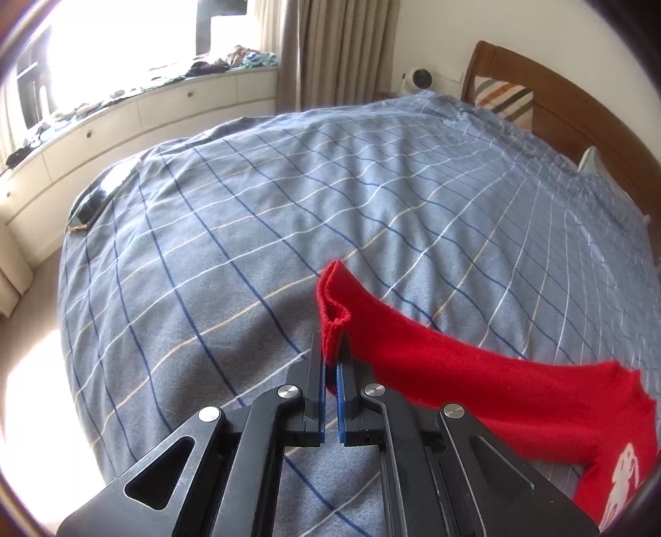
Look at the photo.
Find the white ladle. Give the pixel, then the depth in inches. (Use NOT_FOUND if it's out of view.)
NOT_FOUND

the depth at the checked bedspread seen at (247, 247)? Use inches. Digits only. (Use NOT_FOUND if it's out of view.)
8.4

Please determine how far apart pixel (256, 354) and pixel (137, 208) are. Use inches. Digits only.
10.1

